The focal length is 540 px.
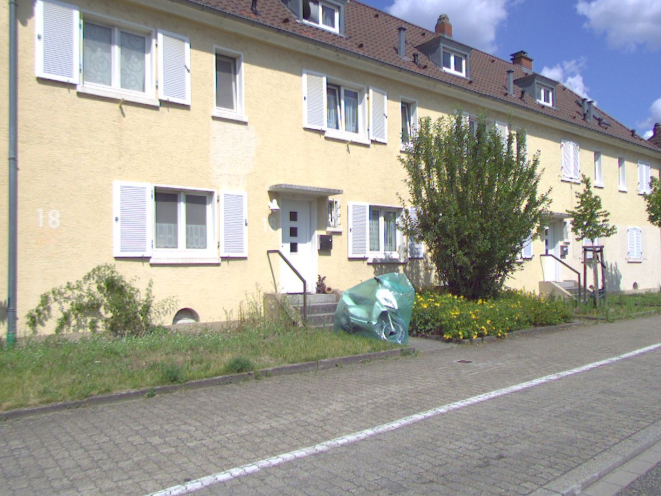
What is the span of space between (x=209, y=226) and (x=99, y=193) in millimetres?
2295

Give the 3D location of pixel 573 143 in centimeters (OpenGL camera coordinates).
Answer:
(901, 374, -2020)

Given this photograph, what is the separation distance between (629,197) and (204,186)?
19.8m

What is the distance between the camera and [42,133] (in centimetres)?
889

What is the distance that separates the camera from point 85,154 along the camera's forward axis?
930 centimetres

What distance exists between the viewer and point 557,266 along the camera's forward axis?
1970 cm

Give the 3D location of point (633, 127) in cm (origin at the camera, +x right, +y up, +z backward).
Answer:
(1456, 556, -2629)

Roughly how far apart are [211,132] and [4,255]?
4383 mm

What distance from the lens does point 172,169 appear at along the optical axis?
10338 millimetres

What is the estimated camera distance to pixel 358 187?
13434mm

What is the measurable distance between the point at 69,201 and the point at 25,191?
68 cm

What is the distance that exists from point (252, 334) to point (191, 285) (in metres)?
2.14

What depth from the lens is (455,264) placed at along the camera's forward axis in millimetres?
11725

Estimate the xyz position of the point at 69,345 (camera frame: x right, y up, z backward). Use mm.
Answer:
(-3961, -1427, -8037)

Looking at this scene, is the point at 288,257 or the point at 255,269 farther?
the point at 288,257

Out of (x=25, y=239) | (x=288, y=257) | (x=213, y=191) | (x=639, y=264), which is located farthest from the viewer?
(x=639, y=264)

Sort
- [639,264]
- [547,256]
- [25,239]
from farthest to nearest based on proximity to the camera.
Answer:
[639,264] > [547,256] > [25,239]

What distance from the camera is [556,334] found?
10.7 meters

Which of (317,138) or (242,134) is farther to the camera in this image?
(317,138)

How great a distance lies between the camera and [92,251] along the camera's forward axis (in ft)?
30.6

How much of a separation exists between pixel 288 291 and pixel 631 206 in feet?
59.1

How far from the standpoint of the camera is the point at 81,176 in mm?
9271

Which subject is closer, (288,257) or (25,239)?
(25,239)
